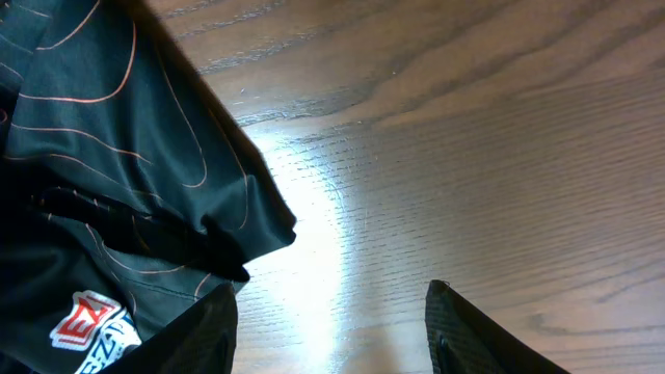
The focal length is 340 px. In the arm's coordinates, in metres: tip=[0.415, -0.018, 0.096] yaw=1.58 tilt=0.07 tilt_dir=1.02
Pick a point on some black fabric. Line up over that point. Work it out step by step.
Black fabric: pixel (143, 207)
Where the gripper would land: (318, 161)
Error right in the image ~ -0.098 m
Error up in the image ~ -0.022 m
Image right, in the arm's axes = (cos(yaw), sin(yaw)) = (cos(1.58), sin(1.58)) = (-0.009, 1.000)
Image up, in the arm's axes = (-sin(yaw), cos(yaw)) = (-1.000, -0.009)
Move = error right * image right + error up * image up = -0.098 * (-0.009, 1.000) + (-0.022) * (-1.000, -0.009) = (0.023, -0.098) m
New position = tip + move = (0.415, -0.018) + (0.023, -0.098) = (0.438, -0.116) m
Distance to move = sqrt(0.023**2 + (-0.098)**2) = 0.101 m
Already lined up (within 0.02 m)? 0.101 >= 0.02, so no
